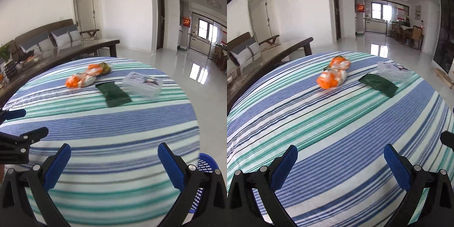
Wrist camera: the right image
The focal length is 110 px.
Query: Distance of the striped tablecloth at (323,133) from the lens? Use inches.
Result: About 6.2in.
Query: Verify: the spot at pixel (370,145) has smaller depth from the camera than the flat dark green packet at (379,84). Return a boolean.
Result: True
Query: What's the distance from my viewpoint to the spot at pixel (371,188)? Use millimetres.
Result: About 101mm.
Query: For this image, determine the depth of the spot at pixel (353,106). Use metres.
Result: About 0.192m.
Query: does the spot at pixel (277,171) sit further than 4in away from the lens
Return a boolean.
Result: False
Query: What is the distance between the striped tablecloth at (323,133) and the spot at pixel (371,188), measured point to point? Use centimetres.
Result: About 10.2cm.
